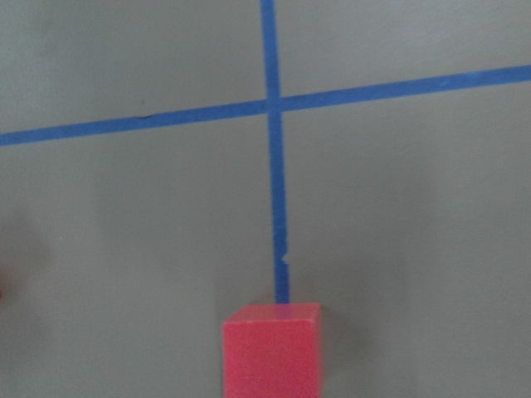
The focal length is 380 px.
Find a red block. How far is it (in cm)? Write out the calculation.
Location: (271, 342)
Edge pixels: (224, 350), (320, 350)
Span in the image = 320 − 224 = 96 px
True span ≈ 4.8 cm
Depth = focal length × true span ÷ span in the image = 380 × 4.8 ÷ 96 = 19.0 cm
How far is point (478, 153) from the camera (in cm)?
23.6
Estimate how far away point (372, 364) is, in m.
0.239
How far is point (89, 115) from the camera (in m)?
0.288
